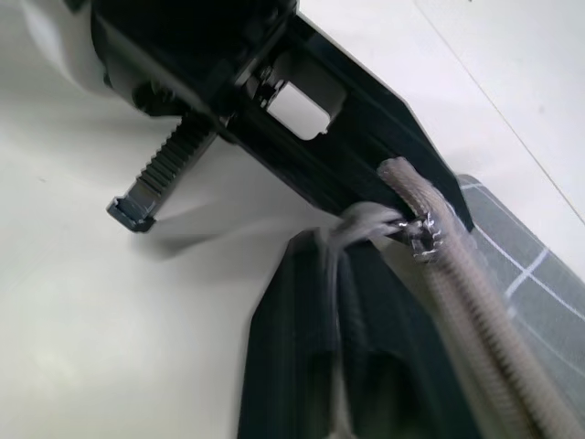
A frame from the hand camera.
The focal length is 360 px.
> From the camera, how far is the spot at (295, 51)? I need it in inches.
4.0in
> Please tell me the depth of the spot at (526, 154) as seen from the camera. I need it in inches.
9.8in
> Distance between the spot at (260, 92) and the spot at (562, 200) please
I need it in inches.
8.8in
